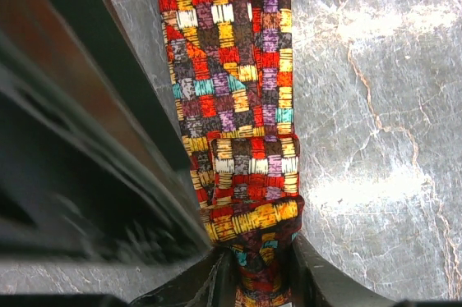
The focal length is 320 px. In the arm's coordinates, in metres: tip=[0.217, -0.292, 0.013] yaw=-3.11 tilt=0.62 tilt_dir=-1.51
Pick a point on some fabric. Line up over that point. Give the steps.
Fabric: at (228, 47)
Going straight down, the gripper lands at: (263, 238)
Gap right in the picture ≈ -0.012 m
Gap up in the picture ≈ 0.080 m
Picture right, in the arm's axes = (cos(yaw), sin(yaw)) = (cos(-3.11), sin(-3.11)) = (-1.000, -0.032)
Picture up, in the arm's axes = (-sin(yaw), cos(yaw)) = (0.032, -1.000)
Move = gap right · picture right + gap up · picture up = -0.012 · (-1.000, -0.032) + 0.080 · (0.032, -1.000) = (0.015, -0.080) m
New position = tip + move = (0.217, -0.292) + (0.015, -0.080) = (0.232, -0.372) m
Length of the move = √(0.015² + (-0.080)²) = 0.081 m
Lined up before moving (within 0.02 m)? 0.081 ≥ 0.02, so no
